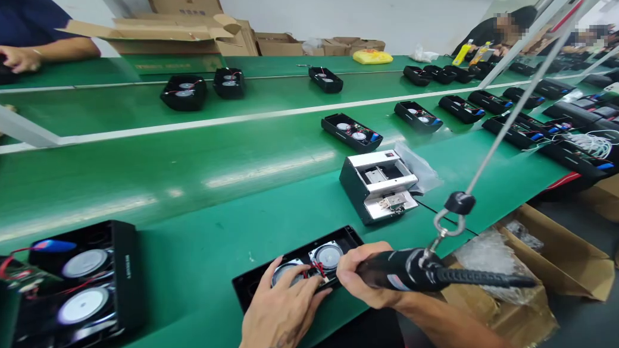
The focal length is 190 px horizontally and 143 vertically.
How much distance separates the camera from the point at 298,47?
2.373m

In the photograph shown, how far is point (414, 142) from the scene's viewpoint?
2.529ft

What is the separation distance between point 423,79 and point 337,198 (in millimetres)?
1161

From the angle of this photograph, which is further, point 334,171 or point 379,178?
point 334,171

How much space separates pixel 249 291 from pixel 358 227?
251 mm

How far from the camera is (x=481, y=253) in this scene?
2.248ft

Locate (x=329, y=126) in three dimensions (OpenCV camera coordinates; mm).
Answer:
(71, -222, 651)

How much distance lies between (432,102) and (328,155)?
767 millimetres

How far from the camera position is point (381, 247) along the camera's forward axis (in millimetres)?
198

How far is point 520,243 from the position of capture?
687mm

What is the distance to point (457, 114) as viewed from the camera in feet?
2.567

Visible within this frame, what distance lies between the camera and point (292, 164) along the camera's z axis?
1.970 feet

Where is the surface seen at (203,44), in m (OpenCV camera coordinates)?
(-0.421, -0.706, 0.863)

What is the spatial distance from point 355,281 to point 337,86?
0.994 m

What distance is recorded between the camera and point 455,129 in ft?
2.593

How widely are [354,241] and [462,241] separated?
11.74 inches

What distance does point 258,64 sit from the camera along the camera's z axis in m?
1.127

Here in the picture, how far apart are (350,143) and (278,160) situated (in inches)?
9.54

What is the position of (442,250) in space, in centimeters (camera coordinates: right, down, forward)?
(31.7, 24.7, 39.6)
